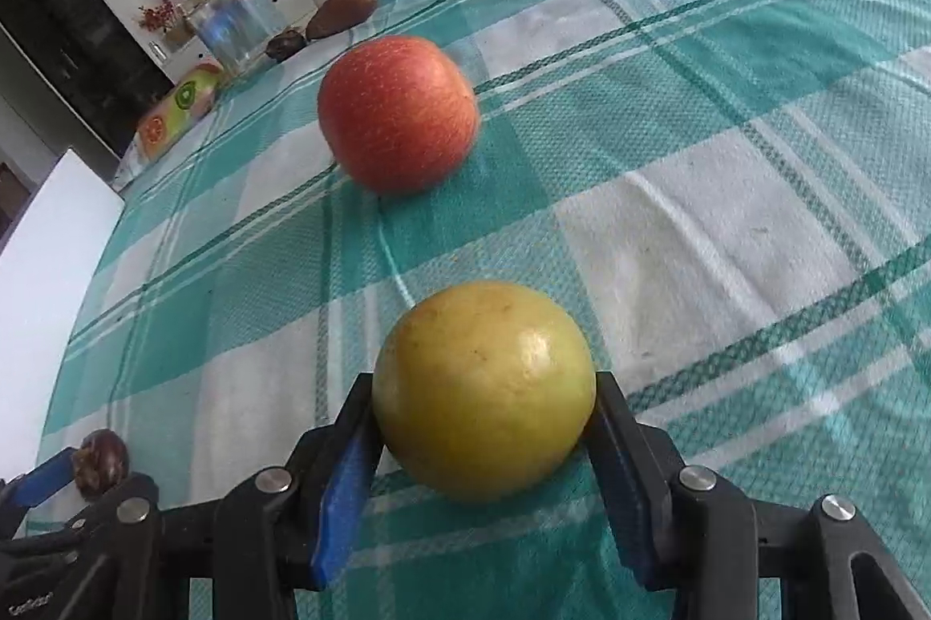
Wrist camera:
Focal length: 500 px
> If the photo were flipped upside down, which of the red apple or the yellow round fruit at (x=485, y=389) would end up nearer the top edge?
the yellow round fruit
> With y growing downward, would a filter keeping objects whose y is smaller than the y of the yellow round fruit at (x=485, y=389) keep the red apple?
yes
